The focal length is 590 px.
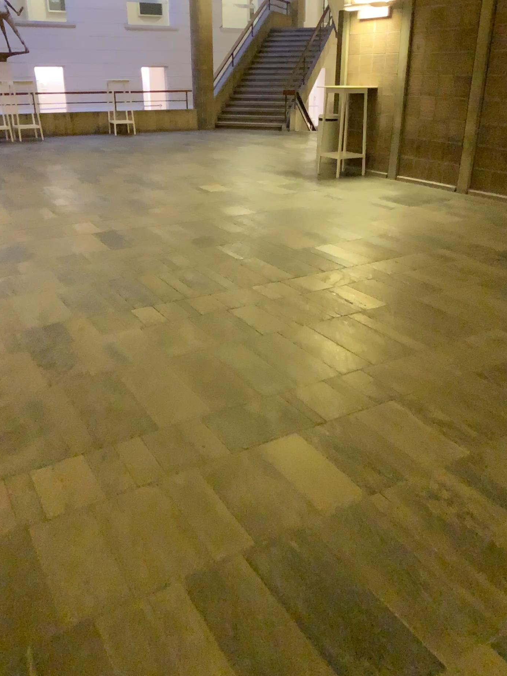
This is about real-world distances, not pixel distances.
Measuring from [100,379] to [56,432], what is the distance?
0.44 meters

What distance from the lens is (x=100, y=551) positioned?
1.82 metres

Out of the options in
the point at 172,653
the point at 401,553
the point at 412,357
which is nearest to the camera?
the point at 172,653

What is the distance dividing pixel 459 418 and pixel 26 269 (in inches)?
129

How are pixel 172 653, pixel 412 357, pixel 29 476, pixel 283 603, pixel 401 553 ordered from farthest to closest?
pixel 412 357 > pixel 29 476 > pixel 401 553 > pixel 283 603 > pixel 172 653

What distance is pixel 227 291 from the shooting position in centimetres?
393

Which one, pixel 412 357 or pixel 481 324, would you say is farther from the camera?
pixel 481 324

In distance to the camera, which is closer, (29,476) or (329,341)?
(29,476)

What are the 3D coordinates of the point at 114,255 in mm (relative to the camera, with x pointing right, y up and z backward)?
(-1107, 657, -4667)

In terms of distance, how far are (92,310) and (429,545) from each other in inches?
97.8

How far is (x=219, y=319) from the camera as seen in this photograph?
349 cm

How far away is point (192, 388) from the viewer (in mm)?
2741

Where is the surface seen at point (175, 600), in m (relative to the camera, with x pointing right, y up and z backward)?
(-0.22, -0.73, -1.65)

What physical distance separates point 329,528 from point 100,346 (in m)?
1.73

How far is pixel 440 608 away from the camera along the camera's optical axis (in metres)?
1.62

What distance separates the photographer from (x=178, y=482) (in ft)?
6.96

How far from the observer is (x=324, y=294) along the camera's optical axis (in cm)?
389

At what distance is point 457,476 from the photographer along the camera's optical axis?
2.15 meters

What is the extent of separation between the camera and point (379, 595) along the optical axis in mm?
1661

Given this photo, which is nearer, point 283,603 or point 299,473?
point 283,603

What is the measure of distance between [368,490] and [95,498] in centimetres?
96

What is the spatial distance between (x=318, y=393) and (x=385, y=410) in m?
0.31

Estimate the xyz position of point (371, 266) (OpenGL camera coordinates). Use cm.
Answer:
(90, 54, -445)
